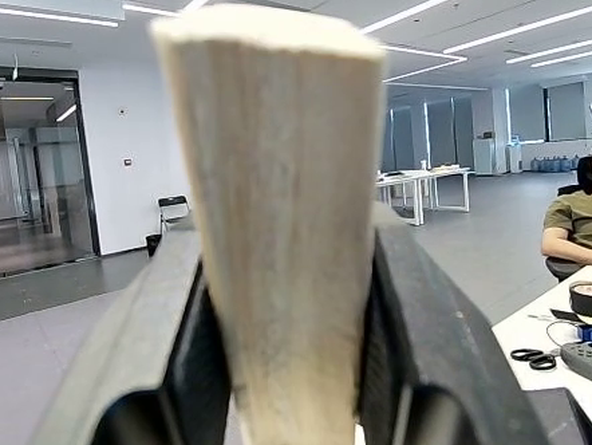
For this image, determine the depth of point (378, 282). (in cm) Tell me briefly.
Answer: Along the camera's viewing axis, point (378, 282) is 6.3 cm out.
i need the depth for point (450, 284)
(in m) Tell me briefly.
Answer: Measured from the camera, point (450, 284) is 0.063 m away.
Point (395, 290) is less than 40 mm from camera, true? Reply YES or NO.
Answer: NO
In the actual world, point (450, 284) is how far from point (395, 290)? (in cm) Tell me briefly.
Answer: The distance of point (450, 284) from point (395, 290) is about 1.0 cm.
